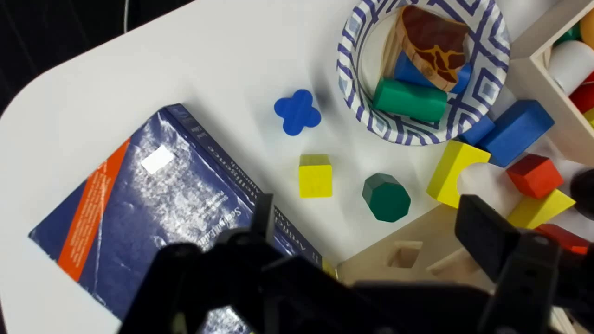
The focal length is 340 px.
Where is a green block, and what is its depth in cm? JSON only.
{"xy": [405, 99], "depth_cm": 30.9}
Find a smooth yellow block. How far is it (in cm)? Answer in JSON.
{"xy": [314, 163], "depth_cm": 31.5}
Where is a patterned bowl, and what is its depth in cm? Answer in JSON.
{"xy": [403, 130], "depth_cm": 31.9}
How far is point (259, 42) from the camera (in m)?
0.335
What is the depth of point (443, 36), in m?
0.300
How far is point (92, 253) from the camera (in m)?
0.325
